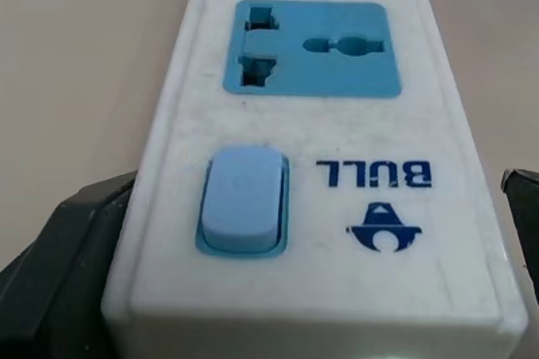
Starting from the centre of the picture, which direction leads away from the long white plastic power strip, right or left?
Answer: Left
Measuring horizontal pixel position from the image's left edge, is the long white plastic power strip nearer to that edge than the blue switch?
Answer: No
